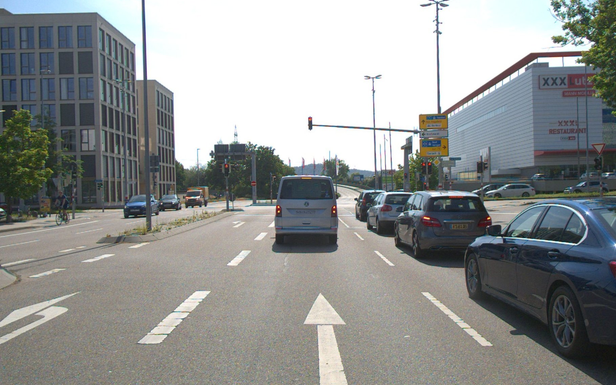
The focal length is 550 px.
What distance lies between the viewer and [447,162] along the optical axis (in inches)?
1535

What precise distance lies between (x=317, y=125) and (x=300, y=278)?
2885 cm

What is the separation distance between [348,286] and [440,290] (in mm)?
1497

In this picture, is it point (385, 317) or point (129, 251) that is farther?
point (129, 251)

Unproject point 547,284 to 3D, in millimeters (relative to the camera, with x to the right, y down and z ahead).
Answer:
(2445, 891, 5534)

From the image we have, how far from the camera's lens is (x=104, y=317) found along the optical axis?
6.63 m

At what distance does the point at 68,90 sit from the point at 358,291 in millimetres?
80571

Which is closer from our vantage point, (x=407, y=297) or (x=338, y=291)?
(x=407, y=297)

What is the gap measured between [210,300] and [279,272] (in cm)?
287

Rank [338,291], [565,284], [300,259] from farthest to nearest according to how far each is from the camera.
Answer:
[300,259] → [338,291] → [565,284]

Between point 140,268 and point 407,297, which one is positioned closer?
point 407,297

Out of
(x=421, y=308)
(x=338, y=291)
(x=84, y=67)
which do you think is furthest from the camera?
(x=84, y=67)

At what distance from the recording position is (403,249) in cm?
1485

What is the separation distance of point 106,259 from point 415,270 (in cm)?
691

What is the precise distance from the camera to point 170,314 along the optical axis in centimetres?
683

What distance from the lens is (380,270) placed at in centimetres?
1079

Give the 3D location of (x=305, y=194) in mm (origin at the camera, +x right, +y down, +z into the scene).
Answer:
(-77, 58, 15694)

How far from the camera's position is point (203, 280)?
9.45 meters

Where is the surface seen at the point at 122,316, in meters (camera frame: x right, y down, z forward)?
(-2.26, 1.44, 6.71)

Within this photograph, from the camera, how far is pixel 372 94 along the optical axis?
213ft

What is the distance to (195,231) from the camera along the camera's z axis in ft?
70.0

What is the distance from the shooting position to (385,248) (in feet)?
48.7

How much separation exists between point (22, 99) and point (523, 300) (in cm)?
8526
